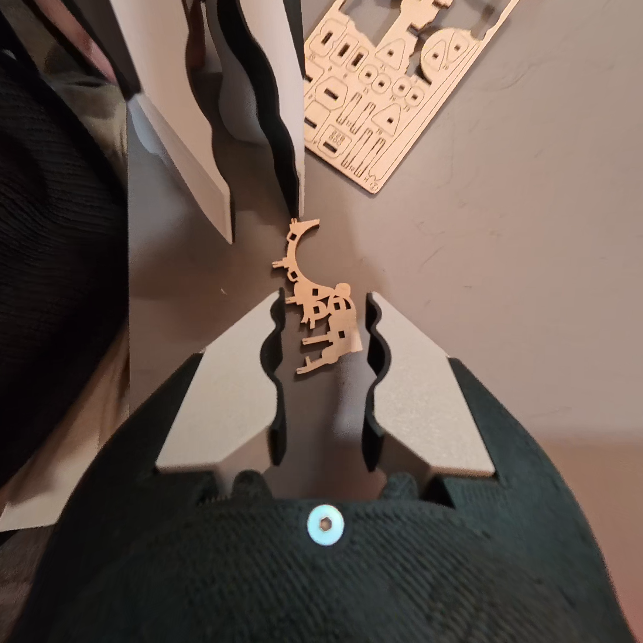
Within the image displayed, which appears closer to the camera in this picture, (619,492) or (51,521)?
(619,492)

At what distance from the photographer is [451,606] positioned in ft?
0.136

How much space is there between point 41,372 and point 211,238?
15.3cm

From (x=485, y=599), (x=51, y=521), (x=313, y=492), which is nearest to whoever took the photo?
(x=485, y=599)

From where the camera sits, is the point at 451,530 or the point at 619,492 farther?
the point at 619,492

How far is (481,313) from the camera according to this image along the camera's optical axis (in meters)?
0.177

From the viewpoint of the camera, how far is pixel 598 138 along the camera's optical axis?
18.8 centimetres

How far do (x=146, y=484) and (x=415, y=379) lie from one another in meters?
0.068

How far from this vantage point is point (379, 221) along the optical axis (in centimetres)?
18.1

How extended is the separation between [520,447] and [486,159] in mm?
187

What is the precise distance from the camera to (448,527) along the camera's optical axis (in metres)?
0.050

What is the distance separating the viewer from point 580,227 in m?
0.183

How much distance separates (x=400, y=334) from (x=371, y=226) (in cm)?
10.1

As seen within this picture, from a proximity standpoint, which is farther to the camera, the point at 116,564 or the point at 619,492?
the point at 619,492

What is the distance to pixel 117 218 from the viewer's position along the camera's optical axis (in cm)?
22.8

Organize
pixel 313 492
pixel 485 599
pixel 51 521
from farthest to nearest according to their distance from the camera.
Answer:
pixel 51 521
pixel 313 492
pixel 485 599

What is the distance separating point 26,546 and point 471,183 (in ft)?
4.331

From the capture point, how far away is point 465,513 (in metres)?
0.055

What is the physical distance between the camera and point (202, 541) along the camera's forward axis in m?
0.048

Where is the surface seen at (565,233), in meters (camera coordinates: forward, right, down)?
(0.182, 0.153, -0.055)

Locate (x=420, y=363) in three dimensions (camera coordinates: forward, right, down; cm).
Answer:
(8.9, 3.0, 1.3)

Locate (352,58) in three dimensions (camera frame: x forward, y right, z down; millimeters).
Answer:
(184, 20, -165)

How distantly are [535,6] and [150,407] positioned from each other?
0.321 meters
